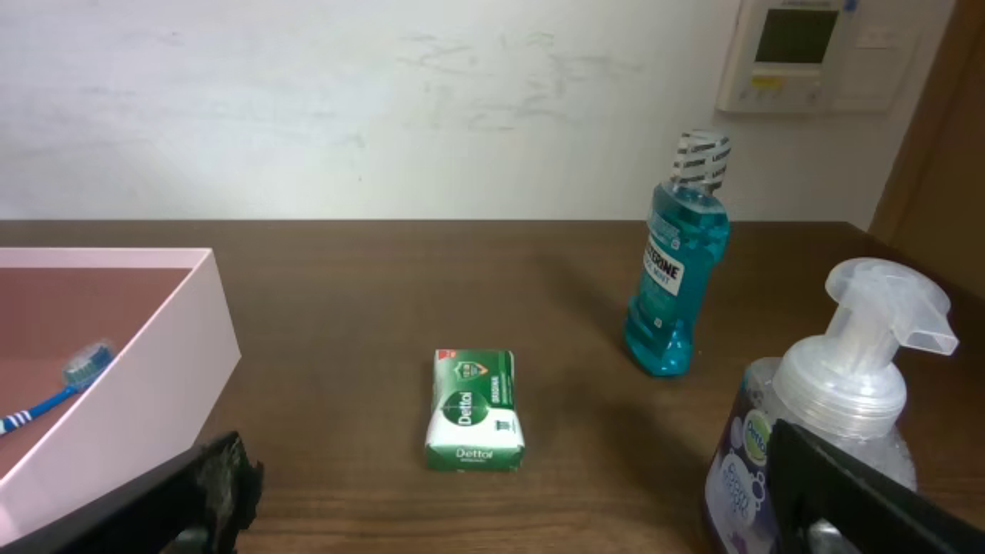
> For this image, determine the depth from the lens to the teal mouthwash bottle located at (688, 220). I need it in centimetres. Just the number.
32.8
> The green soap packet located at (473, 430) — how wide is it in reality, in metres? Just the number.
0.049
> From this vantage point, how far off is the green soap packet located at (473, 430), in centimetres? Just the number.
28.9
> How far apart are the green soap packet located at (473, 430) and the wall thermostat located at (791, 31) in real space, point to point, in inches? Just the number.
22.0
